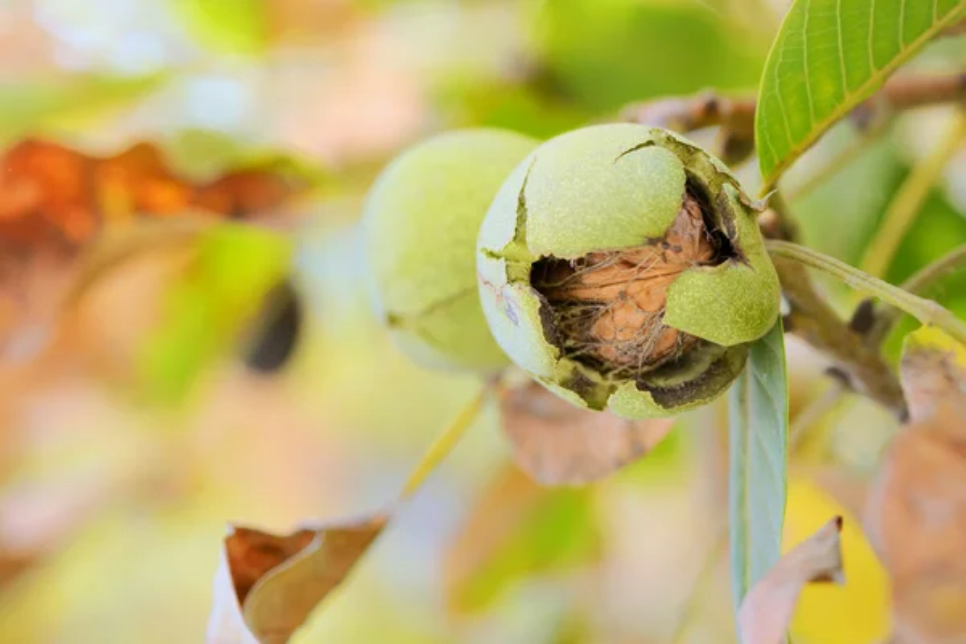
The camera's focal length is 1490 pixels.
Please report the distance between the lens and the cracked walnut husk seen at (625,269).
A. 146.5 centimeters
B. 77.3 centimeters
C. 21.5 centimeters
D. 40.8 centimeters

C

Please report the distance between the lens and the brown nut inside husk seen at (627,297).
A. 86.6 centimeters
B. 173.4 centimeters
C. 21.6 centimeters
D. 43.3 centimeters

C

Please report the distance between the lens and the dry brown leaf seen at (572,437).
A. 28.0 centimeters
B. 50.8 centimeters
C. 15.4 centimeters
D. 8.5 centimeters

A

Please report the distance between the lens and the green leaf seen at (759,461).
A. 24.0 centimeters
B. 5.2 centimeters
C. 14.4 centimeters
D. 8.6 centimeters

A

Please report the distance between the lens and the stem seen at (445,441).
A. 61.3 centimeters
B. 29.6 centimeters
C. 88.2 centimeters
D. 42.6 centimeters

B

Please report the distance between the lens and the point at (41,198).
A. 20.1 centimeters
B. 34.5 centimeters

B

